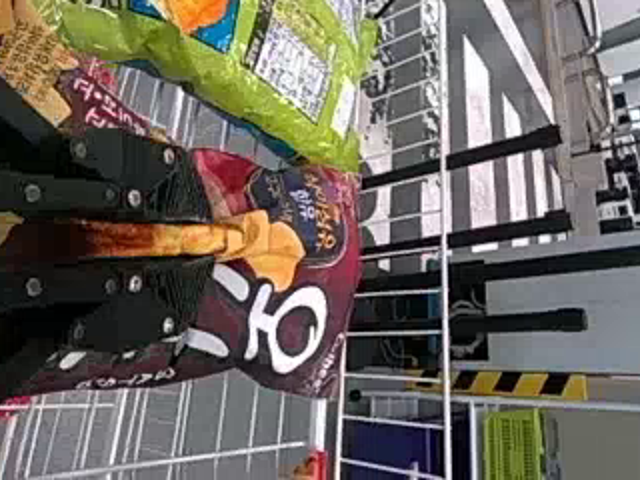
Input: Depth reading at point <495, 409>, in m?
Output: 1.54
Input: At what distance from the camera does point <619, 107> appear, in m?
Output: 7.46
Input: Find the real distance, not the image one, between point <549, 393> and point <471, 203>. Measure in m.
Output: 1.74
Input: How far is point <165, 31> from me, looking through this camera, in m?
Output: 0.20
Input: How far is point <471, 203> from where the picture was taken, in m?
Output: 3.07
